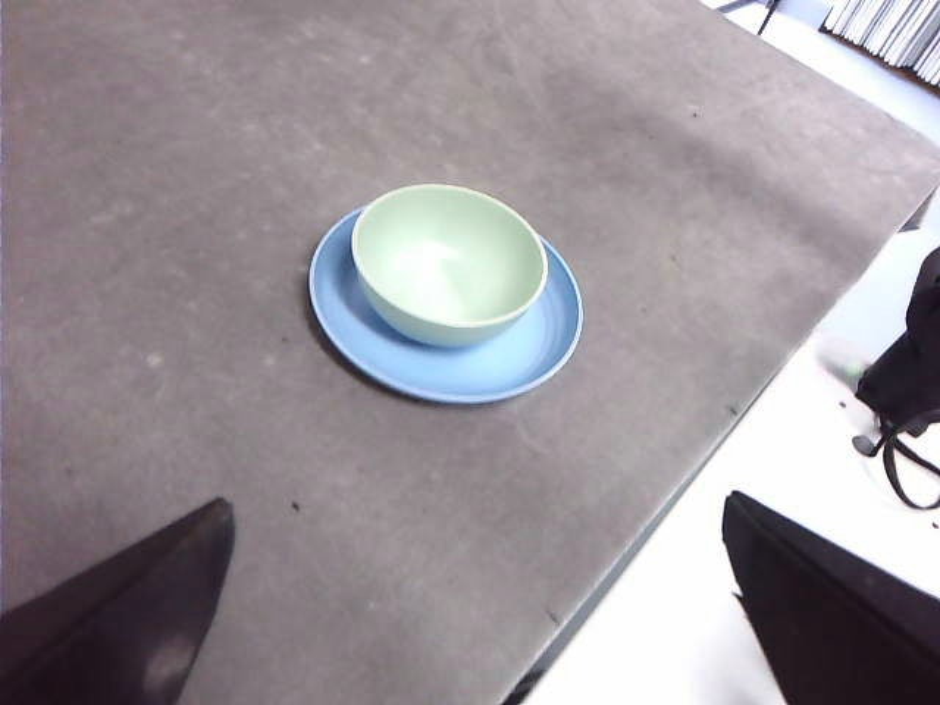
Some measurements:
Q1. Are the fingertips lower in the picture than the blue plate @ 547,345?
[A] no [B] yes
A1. B

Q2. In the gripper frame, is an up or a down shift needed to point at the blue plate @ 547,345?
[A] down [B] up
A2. A

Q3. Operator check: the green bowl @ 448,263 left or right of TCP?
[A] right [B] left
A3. B

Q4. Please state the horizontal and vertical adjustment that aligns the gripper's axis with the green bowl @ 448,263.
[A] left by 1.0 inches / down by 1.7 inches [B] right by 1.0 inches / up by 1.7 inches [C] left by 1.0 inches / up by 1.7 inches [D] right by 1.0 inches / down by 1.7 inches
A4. A

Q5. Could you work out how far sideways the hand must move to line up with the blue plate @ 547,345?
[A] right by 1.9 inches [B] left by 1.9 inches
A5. A

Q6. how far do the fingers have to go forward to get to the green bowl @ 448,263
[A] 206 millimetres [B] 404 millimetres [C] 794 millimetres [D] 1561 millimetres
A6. B

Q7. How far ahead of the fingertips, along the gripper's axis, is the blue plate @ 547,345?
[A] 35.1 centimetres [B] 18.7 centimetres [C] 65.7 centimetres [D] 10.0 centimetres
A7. A

